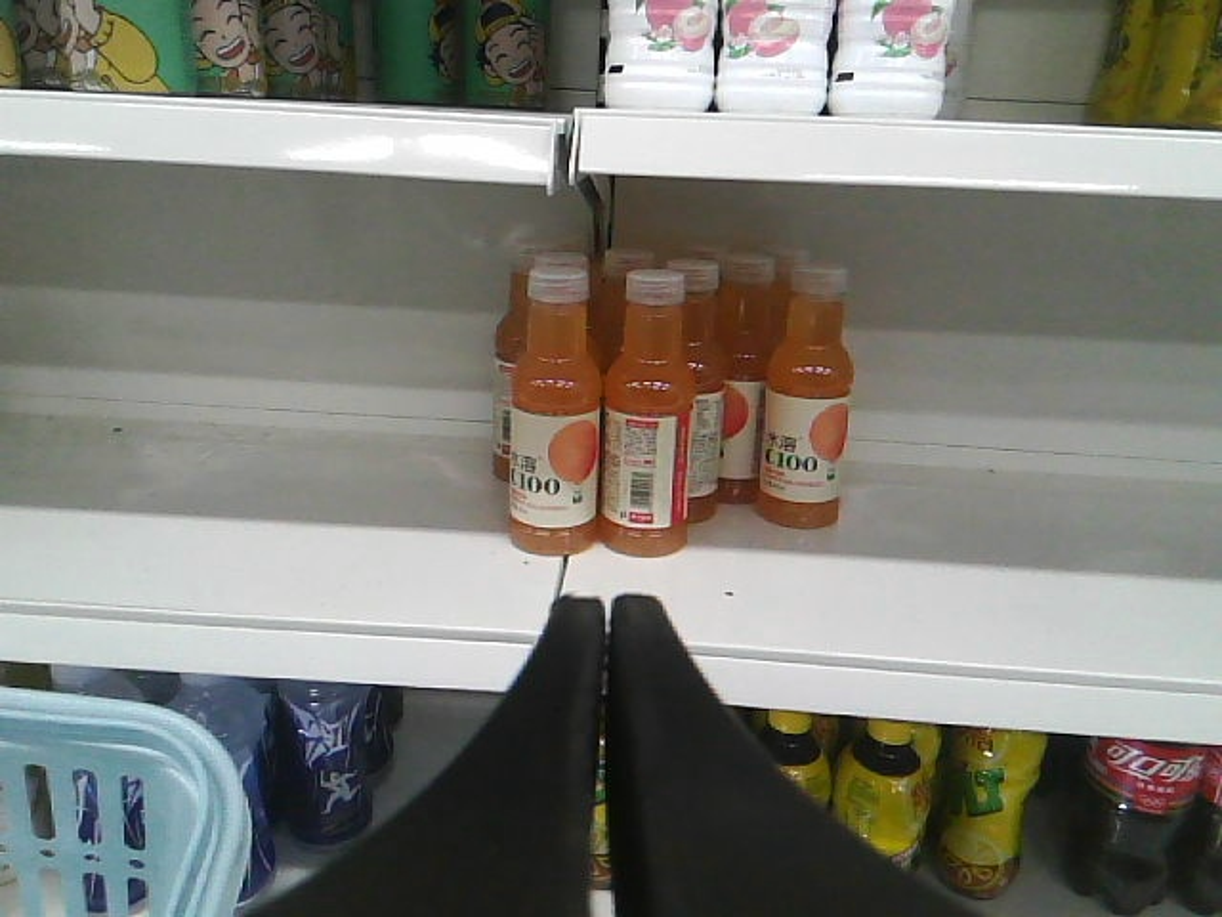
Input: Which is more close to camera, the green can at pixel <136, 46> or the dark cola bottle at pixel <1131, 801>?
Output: green can
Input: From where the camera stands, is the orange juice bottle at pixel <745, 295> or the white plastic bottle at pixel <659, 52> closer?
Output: white plastic bottle
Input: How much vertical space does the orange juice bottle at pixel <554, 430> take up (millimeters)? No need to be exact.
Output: 190
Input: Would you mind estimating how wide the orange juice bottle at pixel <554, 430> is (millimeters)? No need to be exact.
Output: 57
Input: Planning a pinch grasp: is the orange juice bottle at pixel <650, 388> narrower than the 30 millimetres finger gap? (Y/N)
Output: N
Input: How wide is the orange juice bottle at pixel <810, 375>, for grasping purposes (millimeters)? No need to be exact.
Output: 57
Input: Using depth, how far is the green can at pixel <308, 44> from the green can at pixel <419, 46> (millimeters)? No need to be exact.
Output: 105
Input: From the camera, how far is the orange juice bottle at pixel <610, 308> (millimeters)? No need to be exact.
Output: 693
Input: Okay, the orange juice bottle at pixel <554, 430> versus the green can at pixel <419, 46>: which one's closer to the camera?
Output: orange juice bottle
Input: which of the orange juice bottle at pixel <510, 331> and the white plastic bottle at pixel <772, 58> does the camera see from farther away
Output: orange juice bottle
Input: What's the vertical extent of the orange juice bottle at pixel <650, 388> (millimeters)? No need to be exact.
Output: 190
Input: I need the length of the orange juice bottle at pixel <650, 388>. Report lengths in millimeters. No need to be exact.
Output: 198
